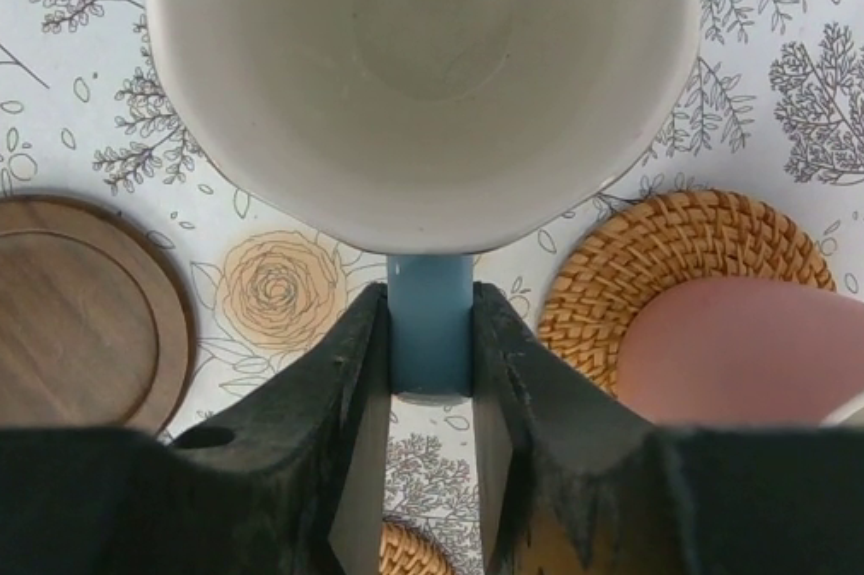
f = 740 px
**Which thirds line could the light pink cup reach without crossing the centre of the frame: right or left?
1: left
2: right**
2

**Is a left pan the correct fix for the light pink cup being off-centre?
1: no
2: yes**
1

